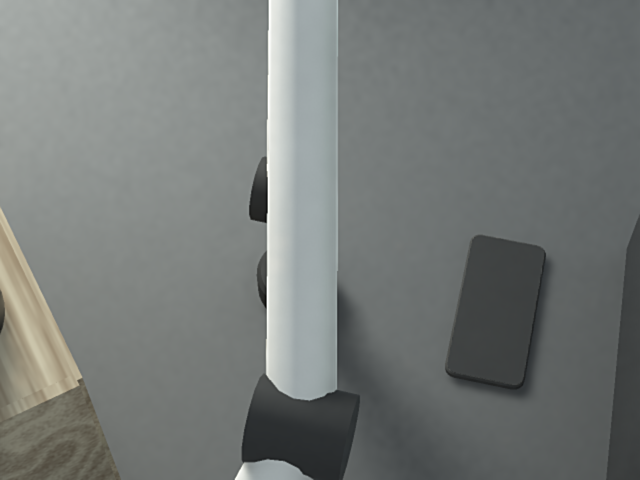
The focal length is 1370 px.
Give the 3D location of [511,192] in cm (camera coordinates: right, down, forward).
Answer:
(18.2, -4.5, 129.9)

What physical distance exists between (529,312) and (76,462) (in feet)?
1.64

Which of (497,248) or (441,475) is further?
(497,248)

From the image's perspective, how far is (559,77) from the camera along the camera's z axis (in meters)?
1.37

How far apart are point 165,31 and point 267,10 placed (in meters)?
0.11

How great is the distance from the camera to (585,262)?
4.135 feet

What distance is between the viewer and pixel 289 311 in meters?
0.78

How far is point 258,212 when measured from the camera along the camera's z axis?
43.11 inches

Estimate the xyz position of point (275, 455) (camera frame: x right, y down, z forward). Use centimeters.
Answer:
(-2.5, 12.1, 76.9)

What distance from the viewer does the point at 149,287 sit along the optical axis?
1251 mm

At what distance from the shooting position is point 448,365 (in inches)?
47.25

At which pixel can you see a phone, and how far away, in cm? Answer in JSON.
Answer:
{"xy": [496, 312], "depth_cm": 122.6}

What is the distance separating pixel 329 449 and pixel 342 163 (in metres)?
0.59

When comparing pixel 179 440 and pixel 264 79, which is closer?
pixel 179 440

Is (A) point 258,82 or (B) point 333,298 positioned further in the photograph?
(A) point 258,82

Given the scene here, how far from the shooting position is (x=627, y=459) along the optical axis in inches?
41.44

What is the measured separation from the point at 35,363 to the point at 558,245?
2.020 ft

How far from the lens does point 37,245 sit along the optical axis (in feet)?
4.18
